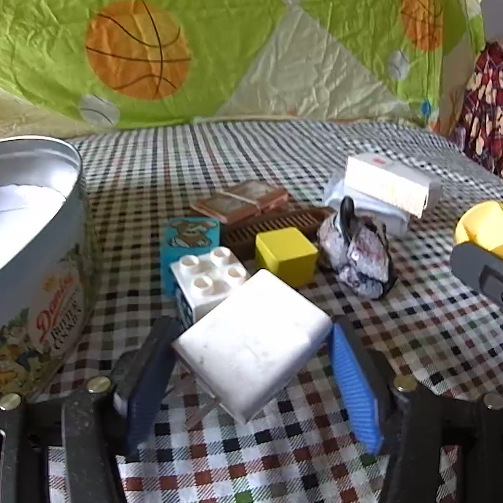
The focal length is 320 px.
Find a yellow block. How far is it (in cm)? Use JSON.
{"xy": [285, 252], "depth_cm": 18.6}
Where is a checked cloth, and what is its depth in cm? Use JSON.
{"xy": [288, 482], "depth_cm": 9.7}
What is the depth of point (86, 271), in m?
0.160
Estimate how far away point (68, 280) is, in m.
0.137
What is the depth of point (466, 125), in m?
0.650
